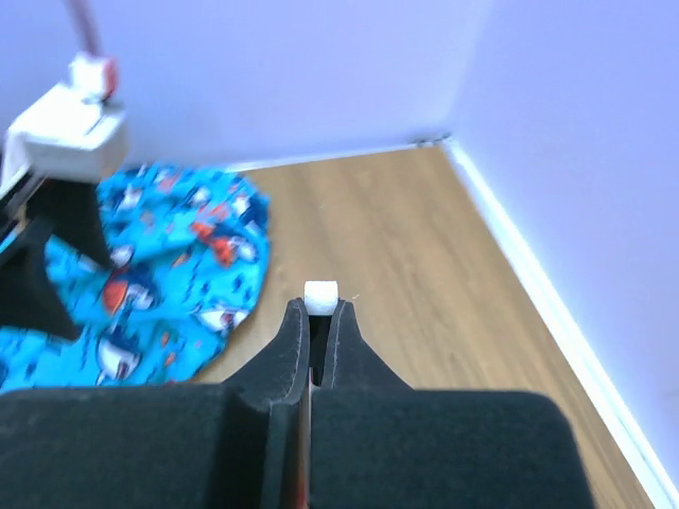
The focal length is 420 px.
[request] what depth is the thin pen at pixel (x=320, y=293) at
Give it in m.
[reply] Depth: 0.139 meters.
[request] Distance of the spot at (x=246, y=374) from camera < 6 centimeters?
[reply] no
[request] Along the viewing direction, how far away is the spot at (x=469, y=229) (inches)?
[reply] It's 24.1 inches away.
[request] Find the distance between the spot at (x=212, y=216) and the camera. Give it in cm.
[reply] It's 50.8 centimeters away.
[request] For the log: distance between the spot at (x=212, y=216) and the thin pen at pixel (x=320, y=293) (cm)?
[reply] My estimate is 40.4 centimeters.
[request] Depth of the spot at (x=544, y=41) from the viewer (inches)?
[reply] Looks like 20.2 inches.
